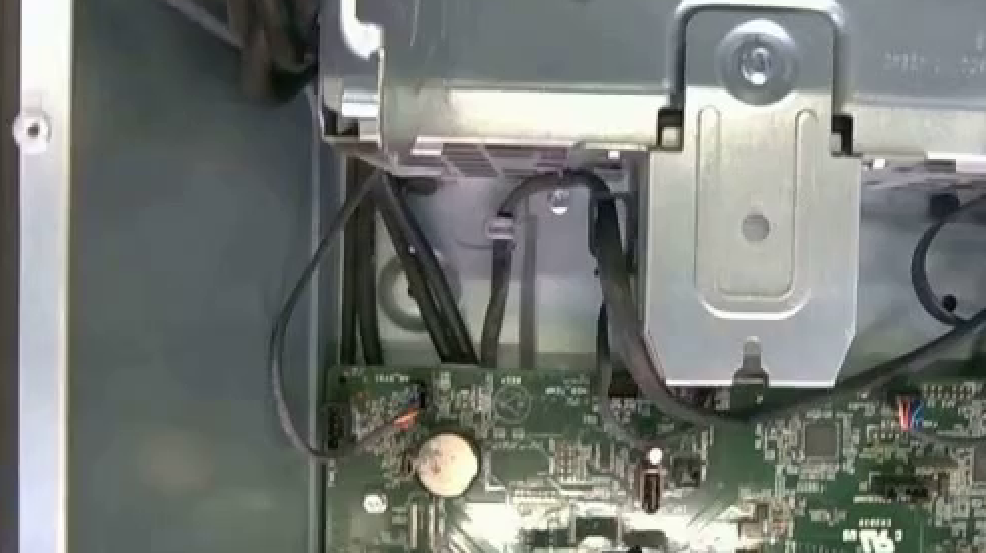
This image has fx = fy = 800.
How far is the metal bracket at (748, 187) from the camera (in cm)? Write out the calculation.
Physical size ≈ 4.9 cm
Opposite edges: (646, 185), (859, 191)
Size in pixels = √((859 − 646)² + (191 − 185)²) = 213 px
Depth = focal length × physical size / size in pixels = 800 × 4.9 / 213 = 18.4 cm
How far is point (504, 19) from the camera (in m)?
0.177
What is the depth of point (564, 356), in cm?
27.6
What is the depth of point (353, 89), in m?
0.176
